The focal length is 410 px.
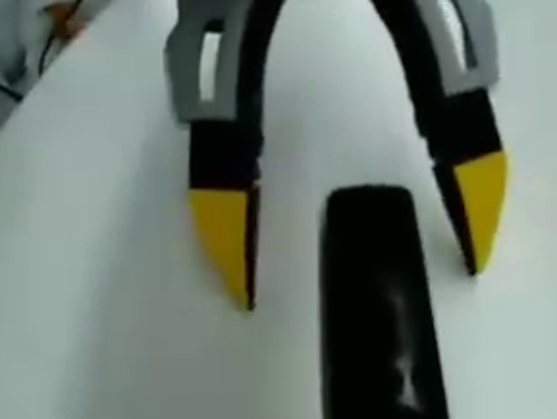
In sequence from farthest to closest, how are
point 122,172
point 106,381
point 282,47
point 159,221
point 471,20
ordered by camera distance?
point 282,47
point 122,172
point 159,221
point 106,381
point 471,20

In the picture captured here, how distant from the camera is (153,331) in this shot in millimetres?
159

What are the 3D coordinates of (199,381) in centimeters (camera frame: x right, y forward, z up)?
(-3.2, 14.2, -6.2)

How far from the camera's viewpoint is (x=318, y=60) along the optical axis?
0.888ft

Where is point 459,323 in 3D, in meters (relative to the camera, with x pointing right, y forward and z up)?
(0.067, 0.137, -0.042)

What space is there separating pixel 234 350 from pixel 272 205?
70 millimetres

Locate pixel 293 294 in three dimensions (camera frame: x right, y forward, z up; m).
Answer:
(0.006, 0.159, -0.033)

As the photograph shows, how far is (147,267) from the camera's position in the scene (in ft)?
0.594

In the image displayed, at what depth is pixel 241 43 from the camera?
12.5cm

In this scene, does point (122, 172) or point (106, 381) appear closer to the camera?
point (106, 381)

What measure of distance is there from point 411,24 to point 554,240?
11.4cm

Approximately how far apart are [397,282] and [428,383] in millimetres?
38

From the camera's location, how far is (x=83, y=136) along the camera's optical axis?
267 millimetres

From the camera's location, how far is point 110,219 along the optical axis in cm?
20.6

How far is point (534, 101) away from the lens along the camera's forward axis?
216 millimetres

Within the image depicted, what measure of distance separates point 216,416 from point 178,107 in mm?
106

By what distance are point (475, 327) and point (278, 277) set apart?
0.264ft

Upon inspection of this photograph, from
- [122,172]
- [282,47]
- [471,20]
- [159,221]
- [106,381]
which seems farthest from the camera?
[282,47]

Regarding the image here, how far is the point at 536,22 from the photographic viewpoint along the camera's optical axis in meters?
0.295

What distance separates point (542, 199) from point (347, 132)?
107mm

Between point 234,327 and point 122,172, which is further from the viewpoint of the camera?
point 122,172

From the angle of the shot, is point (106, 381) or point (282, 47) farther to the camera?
point (282, 47)

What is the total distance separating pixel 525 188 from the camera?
172 mm
